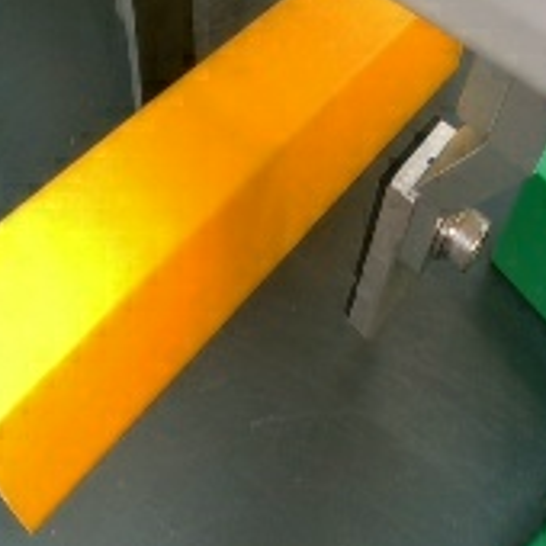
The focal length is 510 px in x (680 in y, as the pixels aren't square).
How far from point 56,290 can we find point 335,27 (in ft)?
0.340

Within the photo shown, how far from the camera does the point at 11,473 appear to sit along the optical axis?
10.2cm

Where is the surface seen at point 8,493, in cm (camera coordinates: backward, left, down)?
(-10.4, 5.8, 3.6)

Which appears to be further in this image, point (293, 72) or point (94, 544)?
point (293, 72)

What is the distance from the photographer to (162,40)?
0.147 meters

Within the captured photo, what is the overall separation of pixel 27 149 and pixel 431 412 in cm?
13.4

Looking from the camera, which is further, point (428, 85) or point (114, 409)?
point (428, 85)

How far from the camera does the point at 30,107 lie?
15.4 centimetres

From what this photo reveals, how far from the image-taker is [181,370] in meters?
0.141

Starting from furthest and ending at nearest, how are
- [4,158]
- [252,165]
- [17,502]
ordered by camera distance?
[4,158] → [252,165] → [17,502]

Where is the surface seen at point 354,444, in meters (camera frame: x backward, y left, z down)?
(-0.132, -0.021, 0.034)

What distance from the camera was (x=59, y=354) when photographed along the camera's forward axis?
101mm

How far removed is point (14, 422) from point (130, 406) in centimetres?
3.5

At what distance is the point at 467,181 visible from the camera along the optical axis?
0.347ft

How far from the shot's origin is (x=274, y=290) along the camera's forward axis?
156mm

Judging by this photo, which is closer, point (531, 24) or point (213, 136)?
point (531, 24)

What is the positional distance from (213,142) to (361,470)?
0.074 metres

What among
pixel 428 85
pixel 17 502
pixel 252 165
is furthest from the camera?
pixel 428 85

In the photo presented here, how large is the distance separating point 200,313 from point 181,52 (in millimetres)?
59

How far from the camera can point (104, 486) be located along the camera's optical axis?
4.89 inches

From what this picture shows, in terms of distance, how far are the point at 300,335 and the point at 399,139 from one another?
7.7 cm

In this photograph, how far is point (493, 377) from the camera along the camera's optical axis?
5.65 inches

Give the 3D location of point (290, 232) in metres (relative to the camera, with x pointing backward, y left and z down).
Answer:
(-0.158, -0.005, -0.009)
